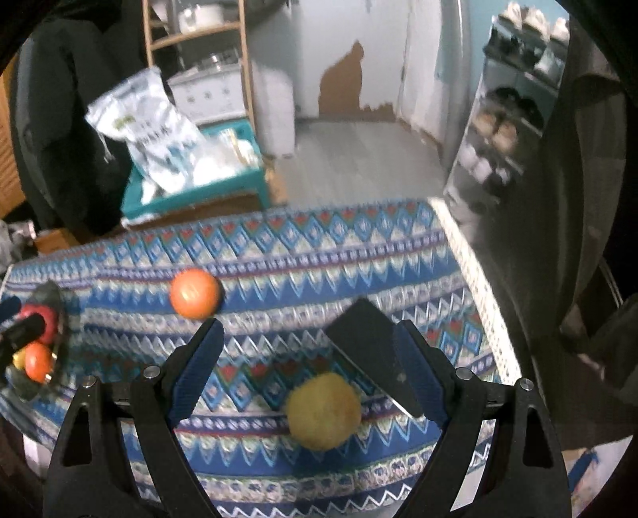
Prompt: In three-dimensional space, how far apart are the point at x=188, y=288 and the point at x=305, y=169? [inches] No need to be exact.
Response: 38 inches

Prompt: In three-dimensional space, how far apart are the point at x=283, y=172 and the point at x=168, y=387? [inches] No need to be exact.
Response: 44 inches

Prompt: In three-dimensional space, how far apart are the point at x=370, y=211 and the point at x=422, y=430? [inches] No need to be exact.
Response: 12 inches

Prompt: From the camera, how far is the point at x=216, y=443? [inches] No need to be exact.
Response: 8 inches

